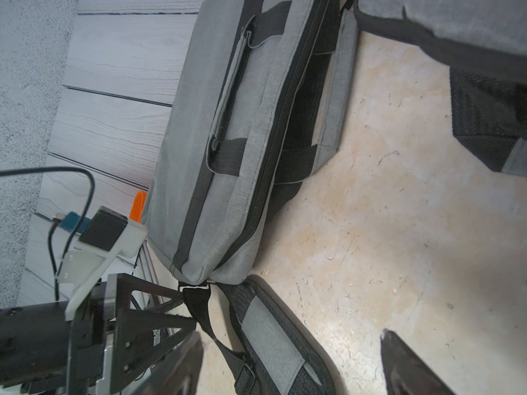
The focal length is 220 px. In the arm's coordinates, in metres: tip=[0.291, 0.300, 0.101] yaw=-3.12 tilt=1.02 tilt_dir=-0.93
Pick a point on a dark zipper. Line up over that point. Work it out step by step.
Dark zipper: pixel (306, 45)
Spot straight below the gripper: (382, 312)
Gap right in the picture ≈ -0.019 m
Gap up in the picture ≈ 0.198 m
Picture right, in the arm's axes = (cos(yaw), sin(yaw)) = (cos(-3.12), sin(-3.12)) = (-1.000, -0.022)
Picture up, in the arm's axes = (-sin(yaw), cos(yaw)) = (0.022, -1.000)
Move = gap right × picture right + gap up × picture up = -0.019 × (-1.000, -0.022) + 0.198 × (0.022, -1.000) = (0.023, -0.198) m
Target = tip + move = (0.291, 0.300) + (0.023, -0.198) = (0.314, 0.102) m
Distance to move = √(0.023² + (-0.198)²) = 0.199 m
Already lined up (within 0.02 m)? 0.199 ≥ 0.02, so no
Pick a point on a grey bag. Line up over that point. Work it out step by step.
Grey bag: pixel (237, 157)
Spot straight below the gripper: (382, 312)
Gap right in the picture ≈ -0.102 m
Gap up in the picture ≈ 0.126 m
Picture right, in the arm's axes = (cos(yaw), sin(yaw)) = (cos(-3.12), sin(-3.12)) = (-1.000, -0.022)
Picture up, in the arm's axes = (-sin(yaw), cos(yaw)) = (0.022, -1.000)
Move = gap right × picture right + gap up × picture up = -0.102 × (-1.000, -0.022) + 0.126 × (0.022, -1.000) = (0.105, -0.124) m
Target = tip + move = (0.291, 0.300) + (0.105, -0.124) = (0.396, 0.176) m
Distance to move = √(0.105² + (-0.124)²) = 0.162 m
Already lined up (within 0.02 m)? 0.162 ≥ 0.02, so no
